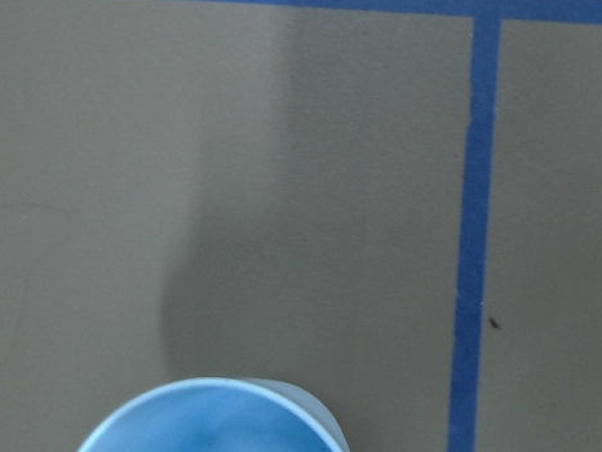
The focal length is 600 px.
<question>depth from camera for the surface at (x=60, y=132)</question>
<answer>around 23.2cm</answer>
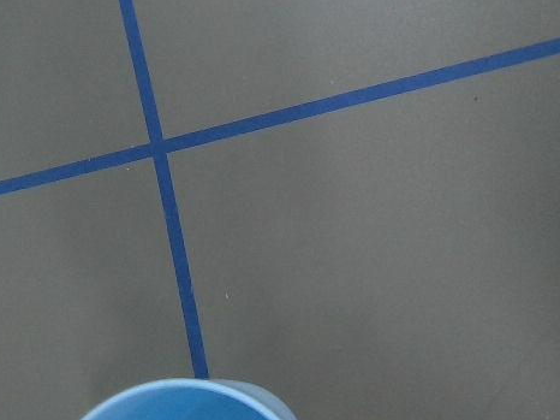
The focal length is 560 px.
<question>depth from camera for the surface at (x=550, y=69)</question>
<answer>around 36.2cm</answer>
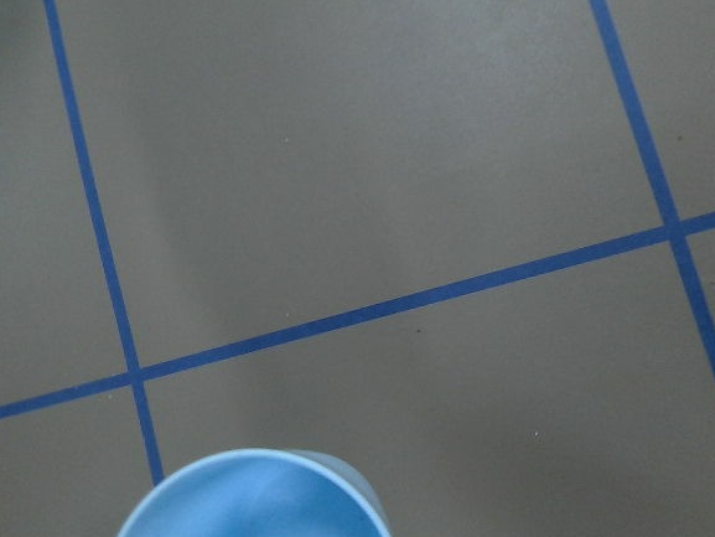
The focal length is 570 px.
<question>depth from camera for the surface at (x=234, y=92)</question>
<answer>around 43.5cm</answer>
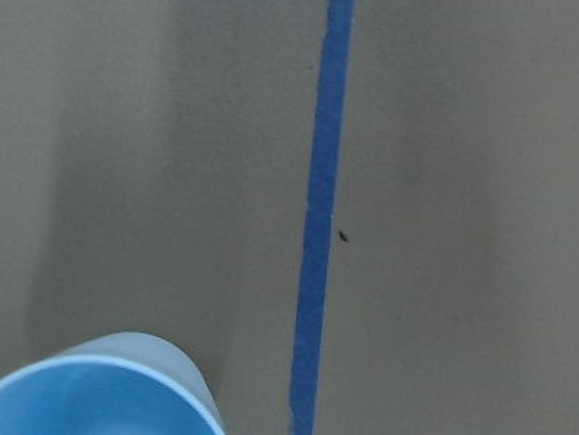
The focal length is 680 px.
<question>depth from camera for the surface at (x=384, y=364)</question>
<answer>around 25.4cm</answer>
